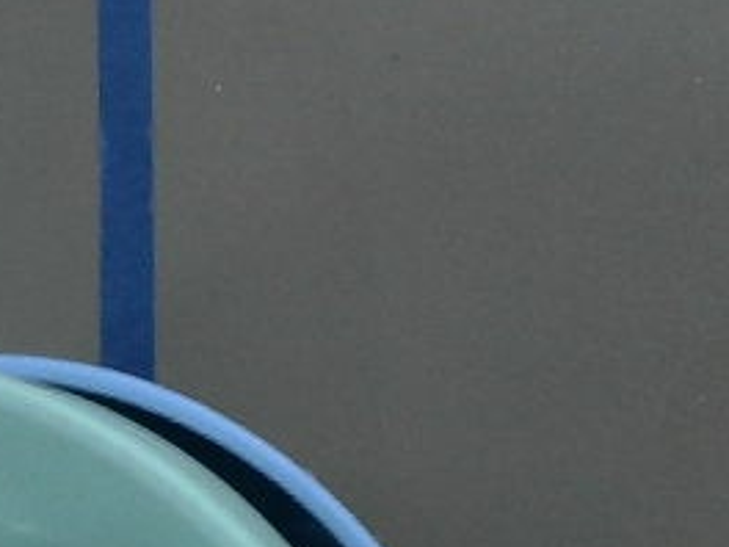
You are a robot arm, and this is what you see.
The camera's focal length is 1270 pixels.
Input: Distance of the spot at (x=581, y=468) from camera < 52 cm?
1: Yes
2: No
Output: 1
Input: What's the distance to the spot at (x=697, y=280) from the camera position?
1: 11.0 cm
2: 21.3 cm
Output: 2
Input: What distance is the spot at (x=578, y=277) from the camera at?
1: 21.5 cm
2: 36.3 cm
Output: 1
